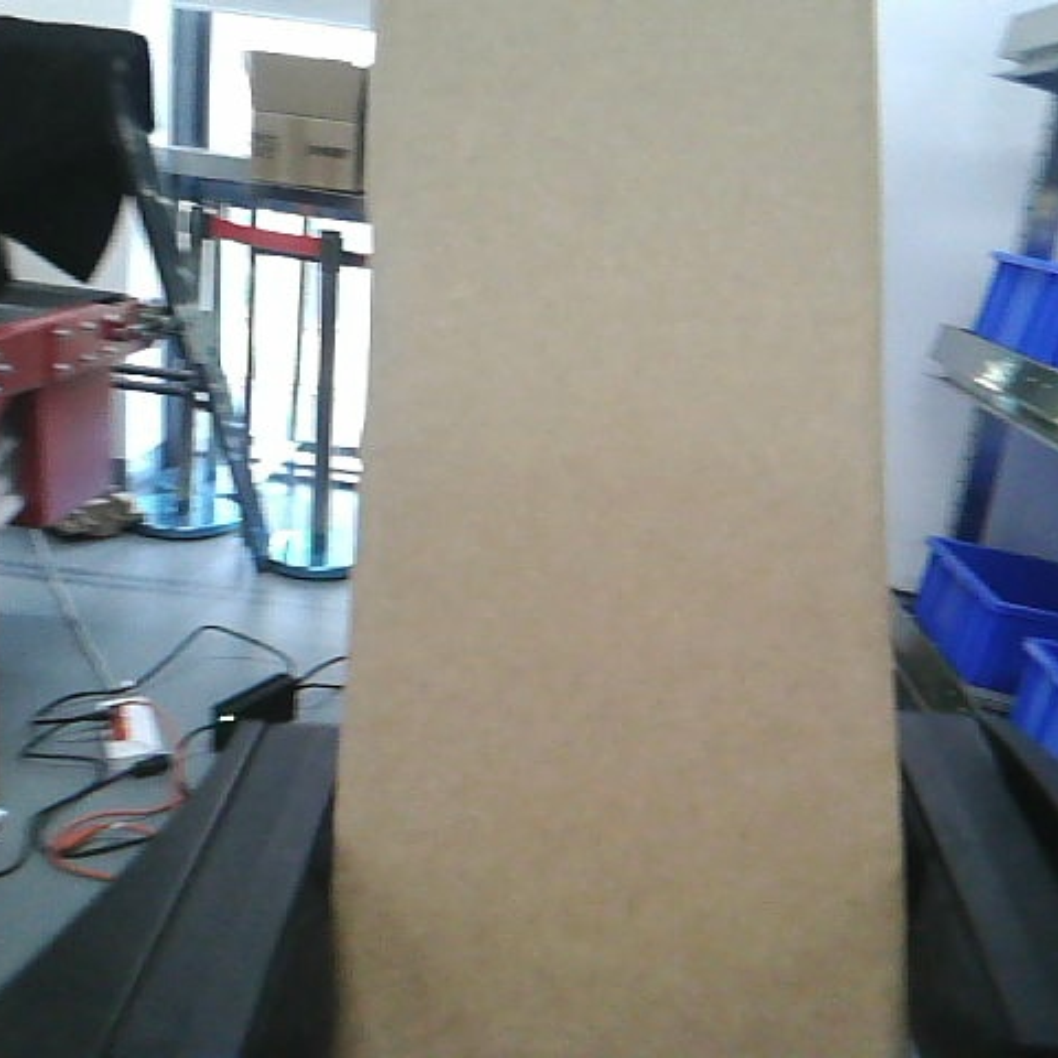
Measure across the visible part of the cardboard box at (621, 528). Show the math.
True size: about 4.4 cm
Endpoints: (362, 528), (882, 528)
Apparent size = 882 - 362 = 520 px
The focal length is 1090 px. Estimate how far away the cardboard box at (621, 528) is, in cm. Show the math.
Depth = focal length * true size / apparent size = 1090 * 4.4 / 520 = 9.2 cm
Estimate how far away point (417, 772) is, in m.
0.09
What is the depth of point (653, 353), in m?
0.09
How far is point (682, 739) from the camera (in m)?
0.09
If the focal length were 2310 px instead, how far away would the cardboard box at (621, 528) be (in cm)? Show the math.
Depth = focal length * true size / apparent size = 2310 * 4.4 / 520 = 19.5 cm
